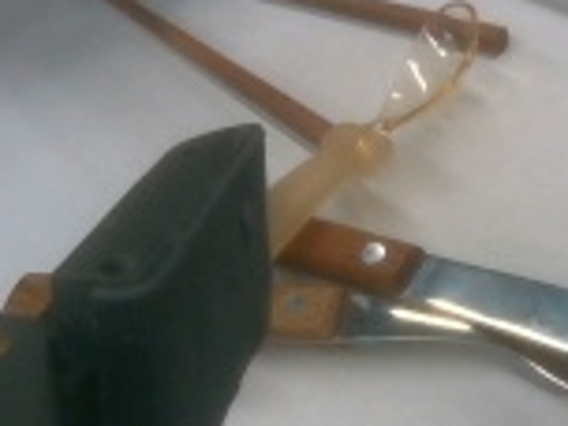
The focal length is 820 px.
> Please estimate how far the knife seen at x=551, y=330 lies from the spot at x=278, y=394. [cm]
~6.6 cm
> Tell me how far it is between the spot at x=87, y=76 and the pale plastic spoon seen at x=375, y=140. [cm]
approx 14.7 cm
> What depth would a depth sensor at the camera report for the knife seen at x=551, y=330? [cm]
Close to 16.9 cm.
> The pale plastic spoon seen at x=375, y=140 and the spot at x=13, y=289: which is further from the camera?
The spot at x=13, y=289 sits farther back.
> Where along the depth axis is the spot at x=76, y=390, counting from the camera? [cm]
Its depth is about 7.2 cm.
